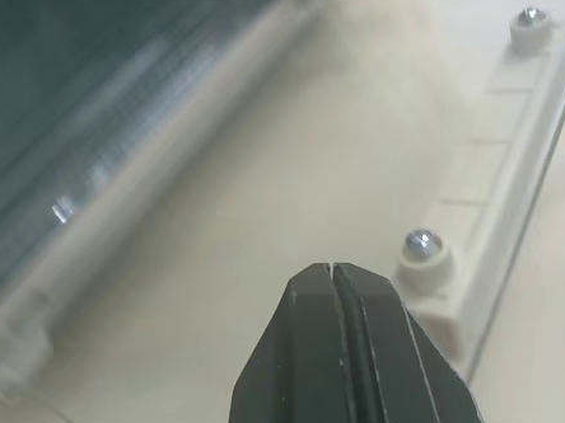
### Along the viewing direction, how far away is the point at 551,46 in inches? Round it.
Approximately 9 inches.

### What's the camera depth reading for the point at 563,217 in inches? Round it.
Approximately 7 inches.

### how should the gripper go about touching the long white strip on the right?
come in slowly with the jaws lined up to its narrow sides, and steer clear of the shiny round bits on top.

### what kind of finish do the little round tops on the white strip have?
shiny and silvery, like metal

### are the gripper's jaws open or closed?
closed, or very nearly

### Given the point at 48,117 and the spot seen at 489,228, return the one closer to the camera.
The spot seen at 489,228.

